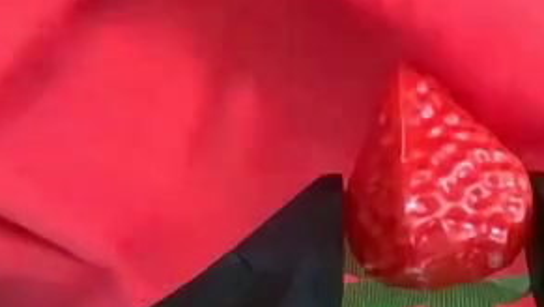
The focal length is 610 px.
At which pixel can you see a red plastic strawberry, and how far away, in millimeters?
[438, 184], 85 millimeters

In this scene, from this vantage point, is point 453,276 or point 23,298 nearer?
point 453,276

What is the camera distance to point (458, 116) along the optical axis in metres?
0.091

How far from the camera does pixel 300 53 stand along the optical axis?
120 millimetres

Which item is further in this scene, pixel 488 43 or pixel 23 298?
pixel 23 298

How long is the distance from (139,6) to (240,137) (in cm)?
3.4

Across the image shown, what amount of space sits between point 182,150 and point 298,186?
0.086 feet

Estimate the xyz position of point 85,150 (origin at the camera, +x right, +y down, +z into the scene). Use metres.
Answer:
(-0.040, -0.001, 0.142)

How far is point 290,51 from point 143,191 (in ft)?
0.154

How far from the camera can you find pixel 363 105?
12.0 cm

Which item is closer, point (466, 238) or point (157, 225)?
point (466, 238)

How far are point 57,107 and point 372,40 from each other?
0.236 feet

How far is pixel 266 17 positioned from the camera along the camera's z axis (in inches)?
4.71

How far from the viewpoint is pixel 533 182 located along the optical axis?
0.094 metres

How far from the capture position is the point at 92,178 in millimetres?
143

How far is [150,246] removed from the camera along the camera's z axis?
0.145m

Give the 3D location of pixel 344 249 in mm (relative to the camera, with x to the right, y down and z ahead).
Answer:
(12, 15, 95)

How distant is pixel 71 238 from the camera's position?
145 millimetres
